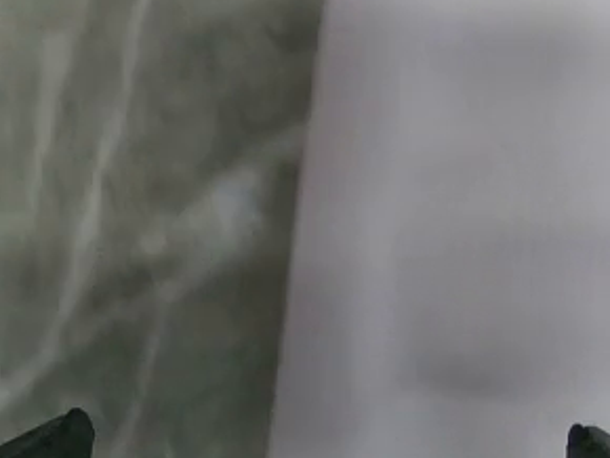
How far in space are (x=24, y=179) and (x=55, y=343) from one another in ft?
0.11

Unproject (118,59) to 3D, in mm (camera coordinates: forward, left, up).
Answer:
(167, 35, 32)

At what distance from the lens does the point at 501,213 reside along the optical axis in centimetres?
19.0

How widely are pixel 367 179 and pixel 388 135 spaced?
1.0 cm

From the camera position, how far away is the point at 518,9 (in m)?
0.18

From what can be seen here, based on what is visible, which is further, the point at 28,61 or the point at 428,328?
the point at 428,328

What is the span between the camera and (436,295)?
191 millimetres

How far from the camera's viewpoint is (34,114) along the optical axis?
166mm

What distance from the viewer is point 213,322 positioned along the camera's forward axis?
7.19 inches

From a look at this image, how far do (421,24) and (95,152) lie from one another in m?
0.07

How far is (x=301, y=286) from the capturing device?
184mm

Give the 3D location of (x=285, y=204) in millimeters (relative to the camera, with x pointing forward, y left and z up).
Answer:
(180, 4, 5)

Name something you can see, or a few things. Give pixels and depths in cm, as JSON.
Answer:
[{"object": "white cloth", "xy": [573, 253], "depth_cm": 19.5}]

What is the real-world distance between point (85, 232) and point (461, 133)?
83 mm

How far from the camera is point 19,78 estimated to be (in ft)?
0.54

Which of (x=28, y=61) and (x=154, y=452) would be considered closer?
(x=28, y=61)

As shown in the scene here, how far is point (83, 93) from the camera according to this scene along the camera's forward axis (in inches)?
6.56
